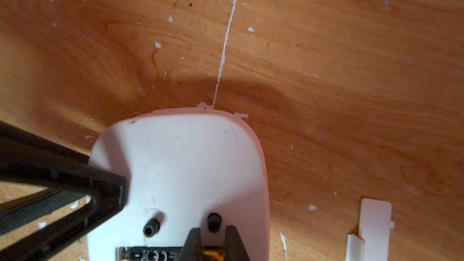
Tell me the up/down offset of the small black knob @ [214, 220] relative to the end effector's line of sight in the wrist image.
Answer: up by 0.3 cm
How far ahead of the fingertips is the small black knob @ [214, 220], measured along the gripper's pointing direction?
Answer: 0.7 cm
